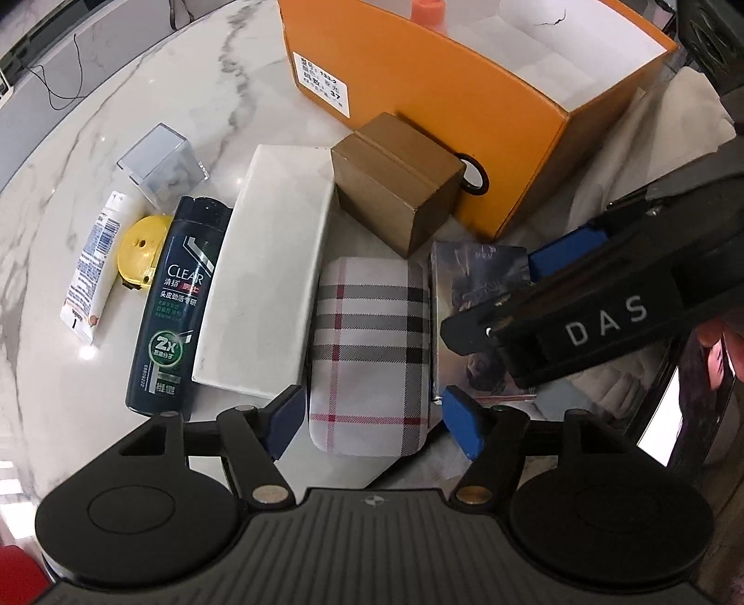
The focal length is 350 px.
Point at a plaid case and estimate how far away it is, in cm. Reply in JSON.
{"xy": [373, 318], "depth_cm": 17.7}
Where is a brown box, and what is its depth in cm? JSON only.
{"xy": [399, 183], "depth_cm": 15.7}
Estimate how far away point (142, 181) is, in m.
0.180
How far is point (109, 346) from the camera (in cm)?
19.5
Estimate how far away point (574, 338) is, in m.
0.076
